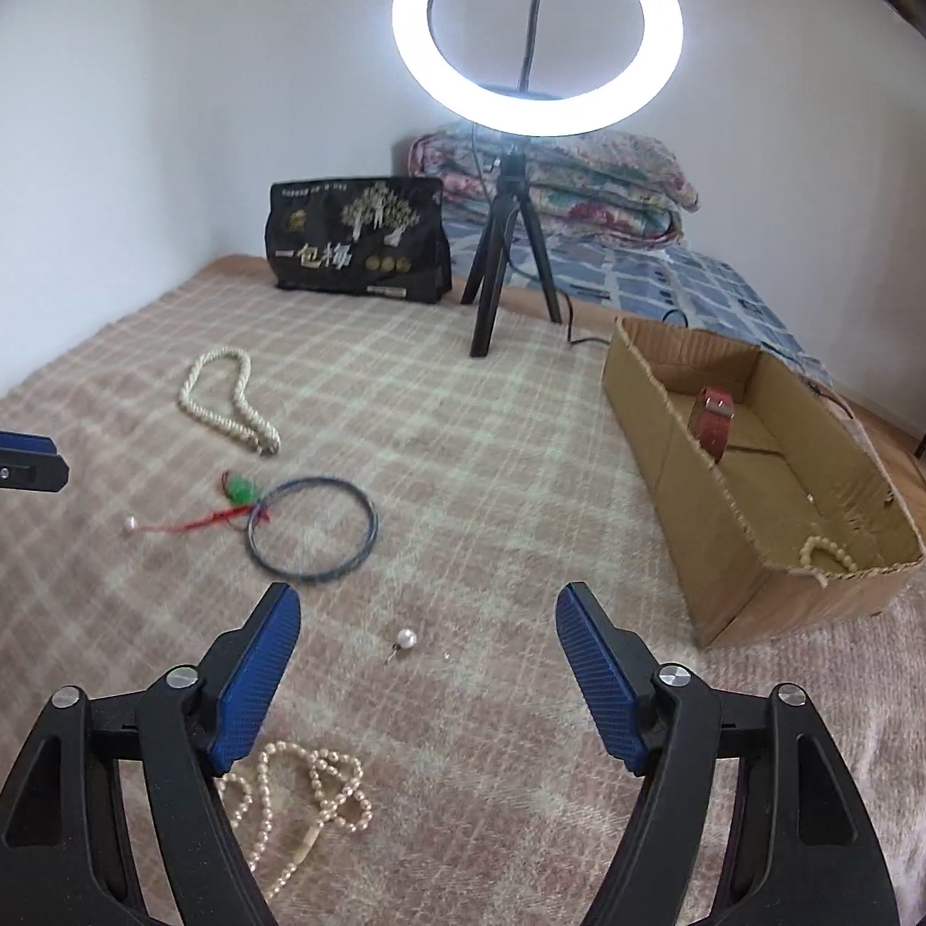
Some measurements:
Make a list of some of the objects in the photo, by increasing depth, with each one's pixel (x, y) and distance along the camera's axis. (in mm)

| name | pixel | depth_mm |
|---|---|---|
| cardboard box | [796, 526] | 219 |
| red leather belt | [711, 415] | 226 |
| pearl necklace | [254, 430] | 290 |
| black tripod | [487, 274] | 372 |
| black snack bag | [386, 236] | 445 |

